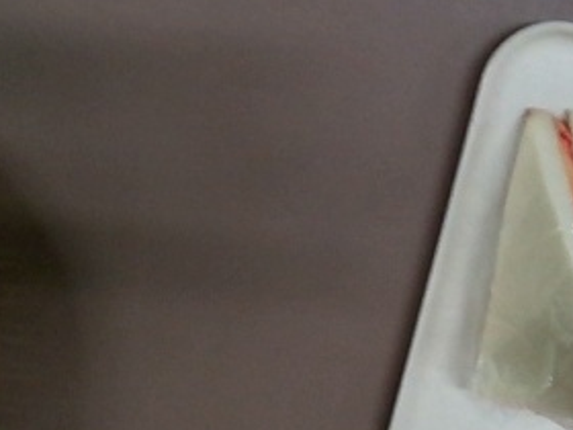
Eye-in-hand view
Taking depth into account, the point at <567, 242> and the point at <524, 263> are 3.6 cm apart.
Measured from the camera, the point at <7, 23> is 37.4 cm away.
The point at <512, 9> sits 36.0 cm from the camera.
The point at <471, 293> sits 39.5 cm from the camera.
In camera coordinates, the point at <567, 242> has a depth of 33.1 cm.
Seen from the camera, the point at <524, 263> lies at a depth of 36.4 cm.
